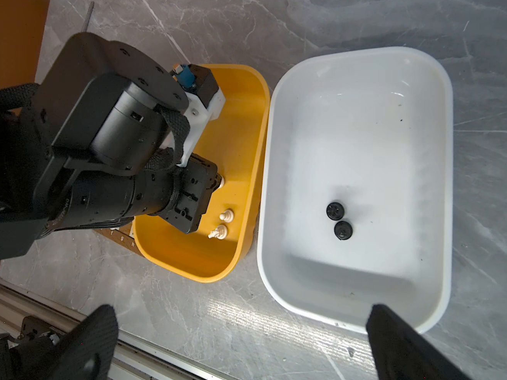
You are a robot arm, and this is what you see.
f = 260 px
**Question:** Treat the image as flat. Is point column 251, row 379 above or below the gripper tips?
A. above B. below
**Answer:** B.

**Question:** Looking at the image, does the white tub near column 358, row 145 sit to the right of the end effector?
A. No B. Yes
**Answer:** B.

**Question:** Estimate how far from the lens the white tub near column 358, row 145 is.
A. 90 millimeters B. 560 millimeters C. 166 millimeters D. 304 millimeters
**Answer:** D.

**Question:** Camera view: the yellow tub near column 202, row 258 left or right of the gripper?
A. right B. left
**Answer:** B.

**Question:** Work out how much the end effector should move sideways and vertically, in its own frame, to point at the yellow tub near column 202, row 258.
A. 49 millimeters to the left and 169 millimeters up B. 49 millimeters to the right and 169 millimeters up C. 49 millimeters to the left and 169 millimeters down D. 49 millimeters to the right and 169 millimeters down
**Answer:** C.

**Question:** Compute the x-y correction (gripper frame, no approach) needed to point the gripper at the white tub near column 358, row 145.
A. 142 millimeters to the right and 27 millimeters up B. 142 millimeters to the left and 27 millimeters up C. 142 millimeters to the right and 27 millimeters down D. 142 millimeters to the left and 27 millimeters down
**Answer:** C.

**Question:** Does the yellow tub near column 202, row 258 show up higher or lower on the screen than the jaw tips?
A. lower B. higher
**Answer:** B.

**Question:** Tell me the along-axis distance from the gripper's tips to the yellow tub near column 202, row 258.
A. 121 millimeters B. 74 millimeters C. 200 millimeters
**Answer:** C.

